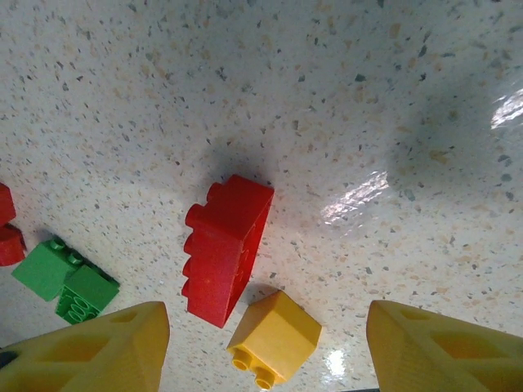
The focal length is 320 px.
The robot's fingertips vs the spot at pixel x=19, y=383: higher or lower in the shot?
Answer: Higher.
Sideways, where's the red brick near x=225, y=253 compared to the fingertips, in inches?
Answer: Left: 0.6 in.
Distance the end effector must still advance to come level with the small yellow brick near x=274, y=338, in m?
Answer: About 0.043 m.
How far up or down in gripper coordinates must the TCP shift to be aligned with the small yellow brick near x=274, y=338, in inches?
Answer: Down: 2.3 in.
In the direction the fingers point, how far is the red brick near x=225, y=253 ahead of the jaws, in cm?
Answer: About 2.6 cm.
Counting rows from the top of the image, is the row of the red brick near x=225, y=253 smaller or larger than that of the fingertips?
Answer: Smaller.
